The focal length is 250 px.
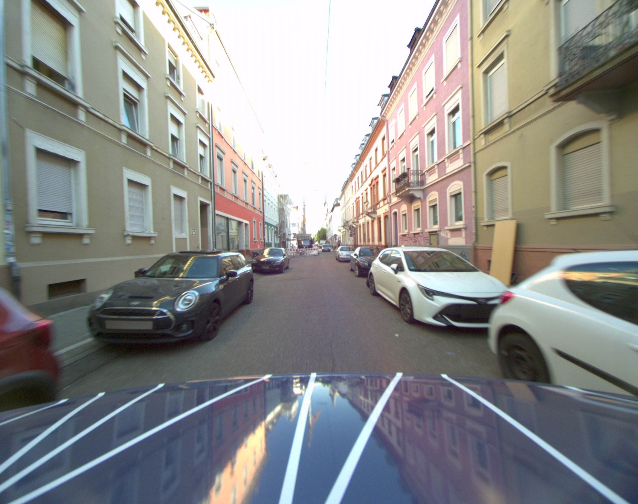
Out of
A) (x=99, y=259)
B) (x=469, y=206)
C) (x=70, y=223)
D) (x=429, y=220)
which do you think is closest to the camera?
(x=70, y=223)

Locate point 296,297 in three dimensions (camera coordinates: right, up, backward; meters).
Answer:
(-0.75, -1.45, -8.20)

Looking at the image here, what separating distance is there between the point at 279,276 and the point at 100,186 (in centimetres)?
851

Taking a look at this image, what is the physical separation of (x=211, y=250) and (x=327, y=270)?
679 centimetres

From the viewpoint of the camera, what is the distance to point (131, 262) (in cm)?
789

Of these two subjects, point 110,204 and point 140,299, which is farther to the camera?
point 110,204

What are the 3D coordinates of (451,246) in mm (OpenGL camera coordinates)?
(5906, 233, -11495)

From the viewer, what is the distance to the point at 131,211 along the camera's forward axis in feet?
27.0

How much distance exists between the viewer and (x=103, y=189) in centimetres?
696

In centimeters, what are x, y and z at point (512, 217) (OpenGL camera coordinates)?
(591, 107, -786)

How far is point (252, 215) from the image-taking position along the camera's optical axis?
76.9 ft

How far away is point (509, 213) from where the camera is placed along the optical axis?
8183 mm

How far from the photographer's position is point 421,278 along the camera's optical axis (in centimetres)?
504

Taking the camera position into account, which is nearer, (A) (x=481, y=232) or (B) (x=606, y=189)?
(B) (x=606, y=189)

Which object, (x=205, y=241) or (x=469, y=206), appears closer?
(x=469, y=206)

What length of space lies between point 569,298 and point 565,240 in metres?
5.70

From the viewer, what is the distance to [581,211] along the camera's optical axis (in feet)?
19.7

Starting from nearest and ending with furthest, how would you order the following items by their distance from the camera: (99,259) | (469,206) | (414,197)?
(99,259)
(469,206)
(414,197)

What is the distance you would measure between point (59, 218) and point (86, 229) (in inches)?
23.3

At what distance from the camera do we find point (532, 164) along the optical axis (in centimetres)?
707

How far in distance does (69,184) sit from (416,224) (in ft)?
50.6

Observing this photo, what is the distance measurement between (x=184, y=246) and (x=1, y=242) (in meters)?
6.56

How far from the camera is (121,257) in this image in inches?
296
